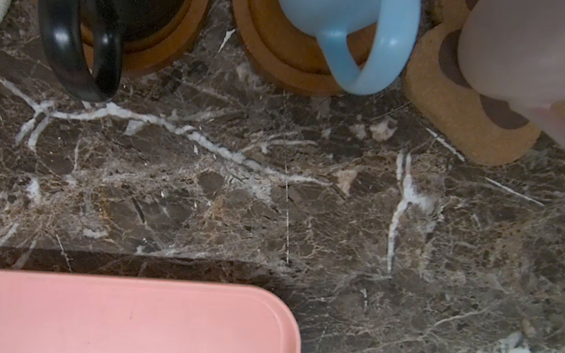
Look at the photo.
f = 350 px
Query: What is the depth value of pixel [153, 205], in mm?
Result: 209 millimetres
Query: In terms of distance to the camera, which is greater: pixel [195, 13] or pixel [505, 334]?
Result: Pixel [505, 334]
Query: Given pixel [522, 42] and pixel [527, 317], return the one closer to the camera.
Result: Pixel [522, 42]
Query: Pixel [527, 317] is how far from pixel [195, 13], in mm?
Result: 270 millimetres
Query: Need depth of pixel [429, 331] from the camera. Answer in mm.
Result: 239 millimetres
